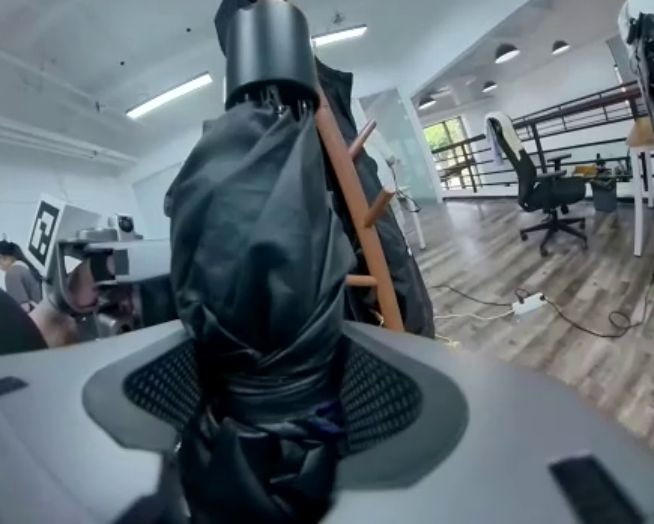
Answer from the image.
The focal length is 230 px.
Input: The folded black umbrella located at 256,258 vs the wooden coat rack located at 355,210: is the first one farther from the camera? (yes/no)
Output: no
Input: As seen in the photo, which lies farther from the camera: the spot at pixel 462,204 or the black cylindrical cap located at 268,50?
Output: the spot at pixel 462,204
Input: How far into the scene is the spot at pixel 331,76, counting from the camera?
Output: around 36.7cm
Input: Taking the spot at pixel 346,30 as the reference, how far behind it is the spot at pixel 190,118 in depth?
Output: around 75.2cm
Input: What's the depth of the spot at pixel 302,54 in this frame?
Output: around 7.9cm
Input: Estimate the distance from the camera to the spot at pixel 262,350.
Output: around 8.7cm
